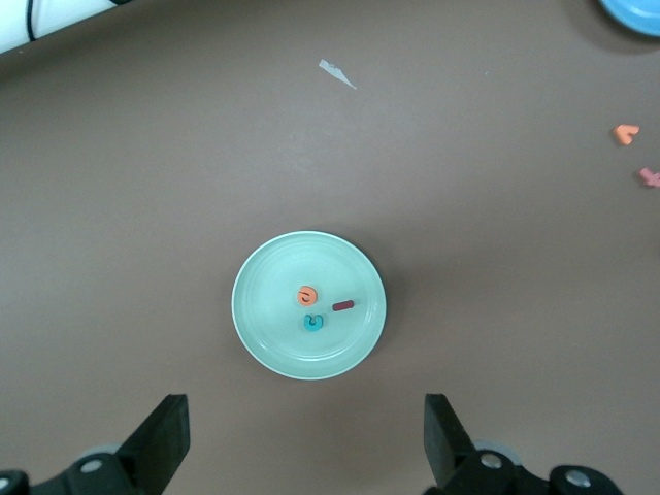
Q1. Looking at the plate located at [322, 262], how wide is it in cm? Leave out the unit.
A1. 19.7

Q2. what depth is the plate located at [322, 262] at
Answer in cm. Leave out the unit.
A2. 52.2

